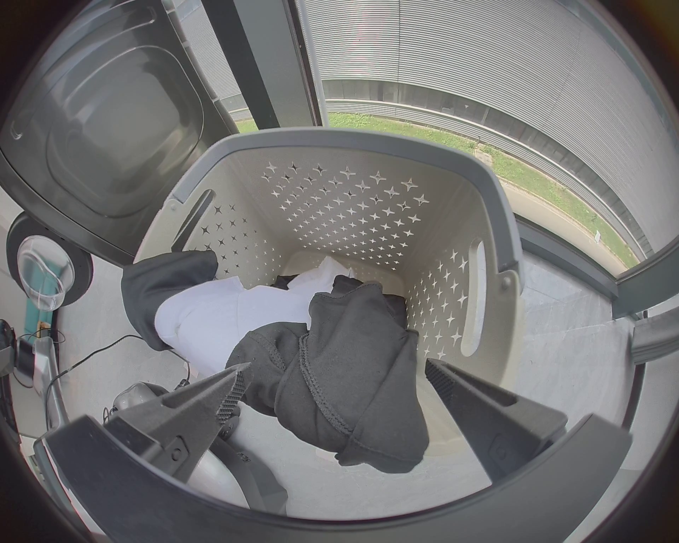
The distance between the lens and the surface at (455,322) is 17 centimetres.
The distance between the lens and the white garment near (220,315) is 17 centimetres.
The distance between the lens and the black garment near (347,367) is 12 centimetres.
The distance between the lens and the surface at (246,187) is 28 centimetres.
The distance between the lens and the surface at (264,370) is 12 centimetres.
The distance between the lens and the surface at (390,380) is 11 centimetres.
